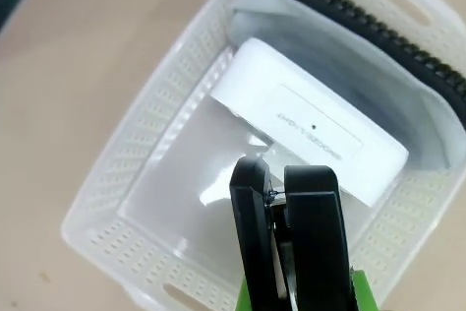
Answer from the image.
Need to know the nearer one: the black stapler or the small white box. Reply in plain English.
Out of the black stapler and the small white box, closest to the camera is the black stapler.
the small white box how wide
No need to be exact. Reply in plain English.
Width-wise, the small white box comes in at 5cm.
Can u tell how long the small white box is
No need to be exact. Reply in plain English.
End to end, the small white box spans about 13cm.
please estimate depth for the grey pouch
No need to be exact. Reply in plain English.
The depth of the grey pouch is 22cm.
